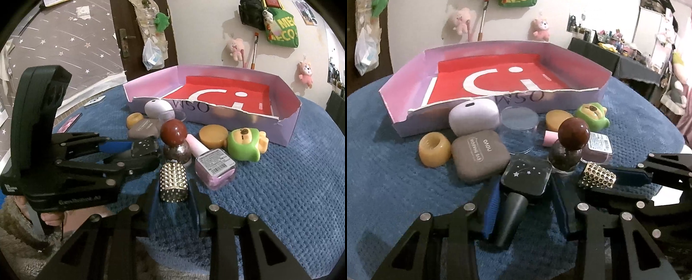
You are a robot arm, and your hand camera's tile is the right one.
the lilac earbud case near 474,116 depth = 134 mm.
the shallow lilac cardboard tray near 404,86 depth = 161 mm.
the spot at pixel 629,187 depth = 125 mm.
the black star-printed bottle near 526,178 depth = 111 mm.
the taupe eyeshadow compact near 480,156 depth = 124 mm.
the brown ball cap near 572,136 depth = 108 mm.
